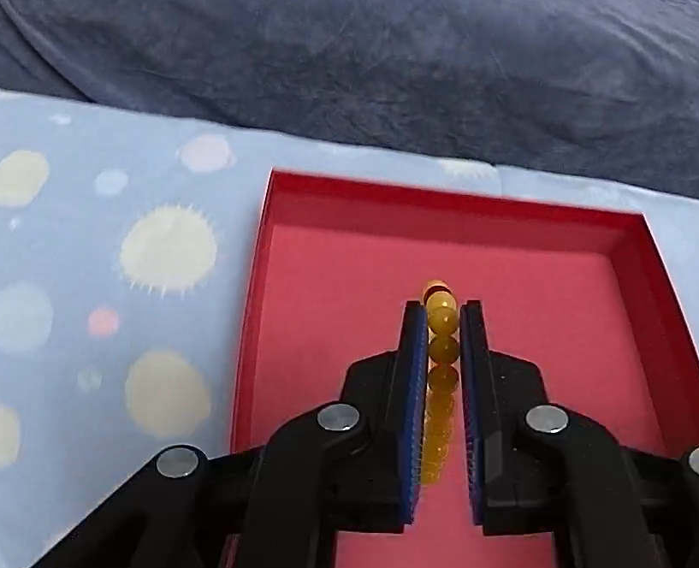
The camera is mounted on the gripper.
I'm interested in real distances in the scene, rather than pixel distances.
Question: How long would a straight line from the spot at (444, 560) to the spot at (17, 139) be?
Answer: Just about 15.4 inches.

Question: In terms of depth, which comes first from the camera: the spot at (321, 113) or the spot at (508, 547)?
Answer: It's the spot at (508, 547).

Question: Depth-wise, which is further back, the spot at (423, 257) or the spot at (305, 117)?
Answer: The spot at (305, 117), by depth.

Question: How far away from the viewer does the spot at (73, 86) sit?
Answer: 28.5 inches.

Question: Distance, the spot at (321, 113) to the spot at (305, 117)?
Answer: 1.0 inches or so.

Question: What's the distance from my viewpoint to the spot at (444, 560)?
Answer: It's 9.1 inches away.

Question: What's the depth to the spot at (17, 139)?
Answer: I'd estimate 13.2 inches.

